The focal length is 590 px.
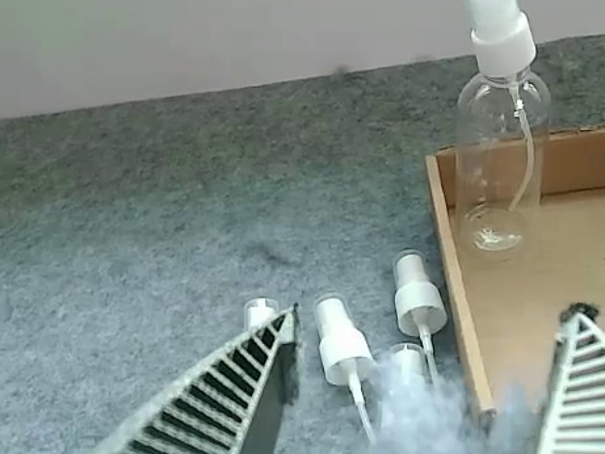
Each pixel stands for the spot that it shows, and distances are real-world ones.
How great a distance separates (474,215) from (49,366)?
238 mm

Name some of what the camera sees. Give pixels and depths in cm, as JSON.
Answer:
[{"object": "cardboard box", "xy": [453, 280], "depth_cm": 25.6}]

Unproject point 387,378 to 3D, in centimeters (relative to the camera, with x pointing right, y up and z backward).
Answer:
(3.8, -6.7, -26.0)

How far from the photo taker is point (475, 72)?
431mm

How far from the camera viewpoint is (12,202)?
42.6 centimetres

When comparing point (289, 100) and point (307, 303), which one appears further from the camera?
point (289, 100)

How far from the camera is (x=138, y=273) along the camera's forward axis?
353mm

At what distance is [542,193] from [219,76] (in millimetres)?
265

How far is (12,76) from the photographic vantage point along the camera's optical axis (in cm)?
48.4

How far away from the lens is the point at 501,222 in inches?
12.05

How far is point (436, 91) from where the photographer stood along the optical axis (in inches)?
16.66

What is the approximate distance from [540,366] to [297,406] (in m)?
0.110

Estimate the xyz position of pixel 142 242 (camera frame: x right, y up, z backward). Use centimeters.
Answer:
(-10.0, -0.9, -37.2)

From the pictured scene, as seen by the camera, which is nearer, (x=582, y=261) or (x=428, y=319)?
(x=428, y=319)

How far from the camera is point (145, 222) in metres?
0.384

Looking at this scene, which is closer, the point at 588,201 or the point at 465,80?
the point at 588,201

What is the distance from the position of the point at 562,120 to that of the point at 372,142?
12.1cm

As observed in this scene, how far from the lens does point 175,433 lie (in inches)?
3.70
